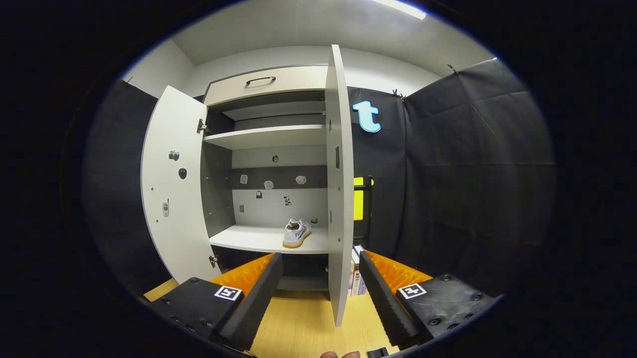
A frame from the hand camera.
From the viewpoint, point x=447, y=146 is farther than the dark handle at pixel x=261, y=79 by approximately 239mm.
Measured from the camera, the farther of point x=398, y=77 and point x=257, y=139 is point x=398, y=77.
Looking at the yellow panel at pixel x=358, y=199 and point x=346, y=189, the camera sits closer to point x=346, y=189.
